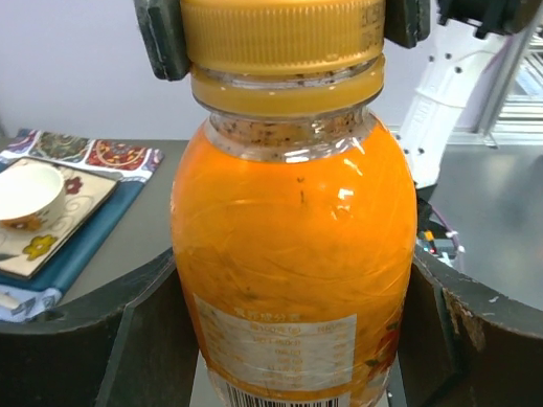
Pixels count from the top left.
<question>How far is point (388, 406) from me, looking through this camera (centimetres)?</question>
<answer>about 46.8 centimetres</answer>
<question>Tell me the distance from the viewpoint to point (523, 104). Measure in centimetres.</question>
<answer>about 90.9 centimetres</answer>
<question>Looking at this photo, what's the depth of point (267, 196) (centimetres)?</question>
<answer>about 7.6 centimetres</answer>
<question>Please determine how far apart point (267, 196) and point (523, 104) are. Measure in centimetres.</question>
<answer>about 104.6 centimetres</answer>
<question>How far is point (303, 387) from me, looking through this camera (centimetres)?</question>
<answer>about 9.8 centimetres</answer>
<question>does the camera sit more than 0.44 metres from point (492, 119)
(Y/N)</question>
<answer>Y</answer>
